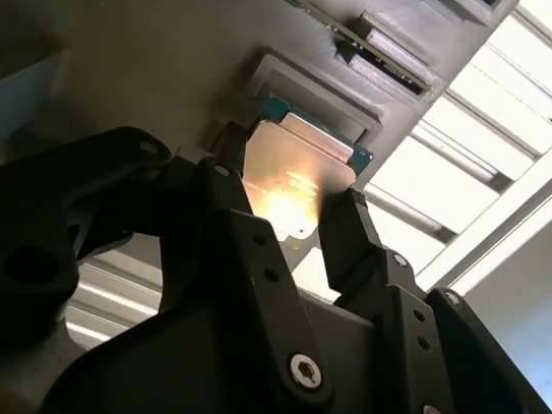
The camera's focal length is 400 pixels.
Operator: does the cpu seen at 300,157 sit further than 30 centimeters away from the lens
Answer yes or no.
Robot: no
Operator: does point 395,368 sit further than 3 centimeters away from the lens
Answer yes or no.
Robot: yes
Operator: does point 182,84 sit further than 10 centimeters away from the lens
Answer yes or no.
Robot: yes
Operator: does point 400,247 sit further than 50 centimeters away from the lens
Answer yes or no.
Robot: no
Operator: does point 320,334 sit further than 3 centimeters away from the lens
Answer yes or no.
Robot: yes
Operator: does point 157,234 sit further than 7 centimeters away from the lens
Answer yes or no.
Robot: yes
